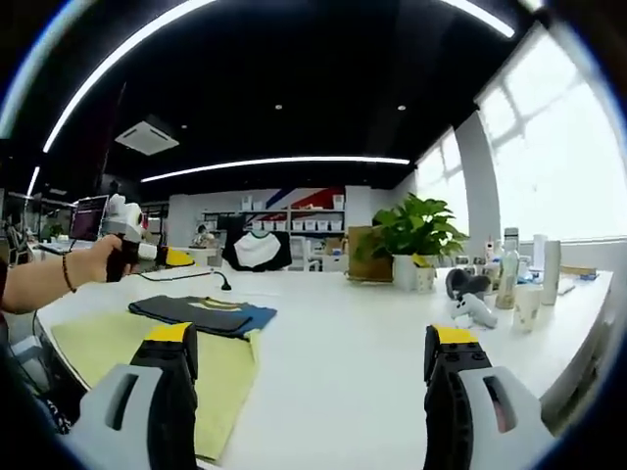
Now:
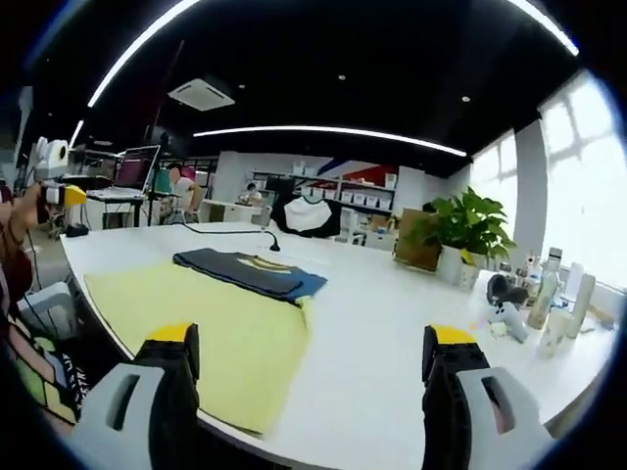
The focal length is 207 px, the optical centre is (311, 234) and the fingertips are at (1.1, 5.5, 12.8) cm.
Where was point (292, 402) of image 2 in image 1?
[244, 430]
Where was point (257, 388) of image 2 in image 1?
[210, 419]
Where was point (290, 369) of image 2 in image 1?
[240, 400]
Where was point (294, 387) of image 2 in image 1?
[245, 415]
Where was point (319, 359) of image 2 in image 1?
[269, 388]
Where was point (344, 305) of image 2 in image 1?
[294, 332]
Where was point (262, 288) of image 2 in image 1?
[211, 328]
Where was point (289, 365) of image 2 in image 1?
[239, 396]
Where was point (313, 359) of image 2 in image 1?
[263, 388]
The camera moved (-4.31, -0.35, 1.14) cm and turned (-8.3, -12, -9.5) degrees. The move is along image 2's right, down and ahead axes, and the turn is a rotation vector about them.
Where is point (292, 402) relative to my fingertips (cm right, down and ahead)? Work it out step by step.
Match in image 1: (244, 430)
Lens distortion: too large to triangulate
Depth by eye ≈ 13.5 cm
Right of the camera ≈ -1.6 cm
Down from the camera ≈ 14.7 cm
From the fingertips = (right, down, depth) - fingertips = (-1.6, 14.7, 13.5) - (1.1, 5.5, 12.8) = (-2.7, 9.2, 0.7) cm
If I closed now, would that point be between the fingertips? no
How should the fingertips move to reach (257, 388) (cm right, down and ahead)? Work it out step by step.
Match in image 1: (210, 419)
Lens distortion: too large to triangulate
Depth by eye ≈ 14.5 cm
Right of the camera ≈ -4.9 cm
Down from the camera ≈ 14.0 cm
From the fingertips = (right, down, depth) - fingertips = (-4.9, 14.0, 14.5) - (1.1, 5.5, 12.8) = (-6.0, 8.5, 1.7) cm
If I closed now, would that point be between the fingertips? no
